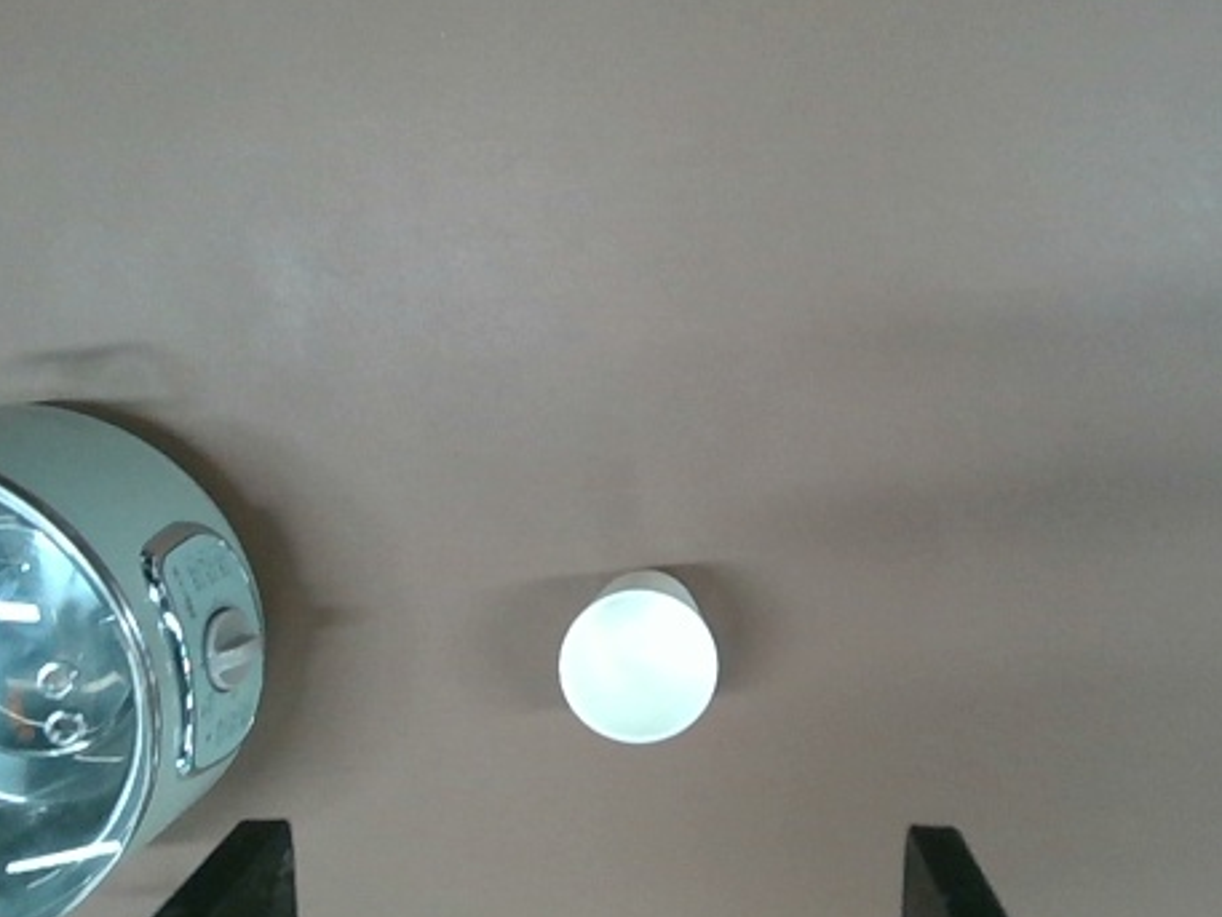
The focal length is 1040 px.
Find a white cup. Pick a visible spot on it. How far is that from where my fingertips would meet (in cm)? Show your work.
Where the fingertips would meet: at (598, 881), depth ≈ 16.4 cm
White cup: at (640, 664), depth ≈ 49.9 cm
Ahead = object depth − fingertip depth = 49.9 − 16.4 = 33.5 cm
Right of the fingertips ≈ -0.1 cm
Down from the fingertips ≈ 2.1 cm
Total distance = √(ahead² + right² + down²) = √(33.5² + (-0.1)² + 2.1²) = 33.6 cm
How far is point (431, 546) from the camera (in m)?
0.581
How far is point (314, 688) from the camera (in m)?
0.597
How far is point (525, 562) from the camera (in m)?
0.581
